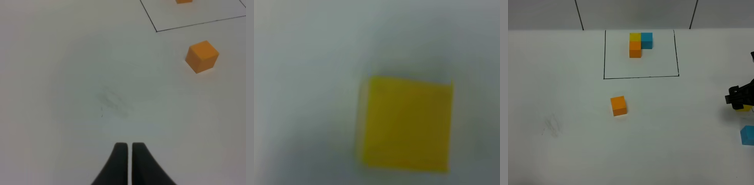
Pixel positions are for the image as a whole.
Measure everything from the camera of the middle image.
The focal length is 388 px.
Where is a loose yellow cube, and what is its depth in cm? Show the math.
Location: (406, 123)
Edge pixels: (401, 169), (407, 79)
Size in pixels = sqrt((407 - 401)^2 + (169 - 79)^2) = 90 px
True size ≈ 3.9 cm
Distance from the camera = focal length * true size / size in pixels = 388 * 3.9 / 90 = 16.8 cm
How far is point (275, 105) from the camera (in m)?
0.199
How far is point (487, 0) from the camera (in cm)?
22.1
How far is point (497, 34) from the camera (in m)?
0.220
